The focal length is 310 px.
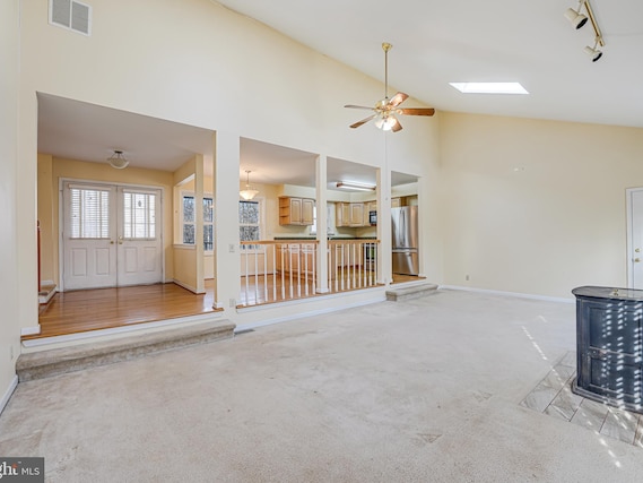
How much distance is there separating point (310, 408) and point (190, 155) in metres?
4.80

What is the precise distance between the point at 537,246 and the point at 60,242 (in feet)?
30.1

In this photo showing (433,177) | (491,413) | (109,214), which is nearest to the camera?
(491,413)

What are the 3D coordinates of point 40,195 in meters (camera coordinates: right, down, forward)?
(-4.91, -0.81, 5.58)

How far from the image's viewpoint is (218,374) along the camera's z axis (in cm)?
293

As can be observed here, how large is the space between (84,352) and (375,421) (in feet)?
9.40

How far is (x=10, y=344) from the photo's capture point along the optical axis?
2.67m

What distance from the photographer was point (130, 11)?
11.7 ft

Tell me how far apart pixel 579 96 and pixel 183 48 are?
5424 millimetres

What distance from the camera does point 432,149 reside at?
7.53m

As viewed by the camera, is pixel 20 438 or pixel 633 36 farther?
pixel 633 36

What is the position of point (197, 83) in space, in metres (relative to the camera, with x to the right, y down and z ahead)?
(-1.58, -2.01, 4.02)

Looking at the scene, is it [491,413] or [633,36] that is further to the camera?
[633,36]

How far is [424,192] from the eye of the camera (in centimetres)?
738

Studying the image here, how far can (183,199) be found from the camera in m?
7.26

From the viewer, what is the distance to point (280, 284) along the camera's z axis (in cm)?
659

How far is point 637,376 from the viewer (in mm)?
2221

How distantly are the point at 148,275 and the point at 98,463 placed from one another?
223 inches

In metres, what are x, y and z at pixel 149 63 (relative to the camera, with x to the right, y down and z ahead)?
(-1.98, -2.05, 3.66)

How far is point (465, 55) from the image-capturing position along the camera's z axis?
13.8 ft

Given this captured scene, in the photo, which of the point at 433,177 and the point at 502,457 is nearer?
the point at 502,457

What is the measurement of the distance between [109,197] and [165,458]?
239 inches

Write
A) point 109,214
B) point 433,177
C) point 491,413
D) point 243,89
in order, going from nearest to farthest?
point 491,413
point 243,89
point 109,214
point 433,177
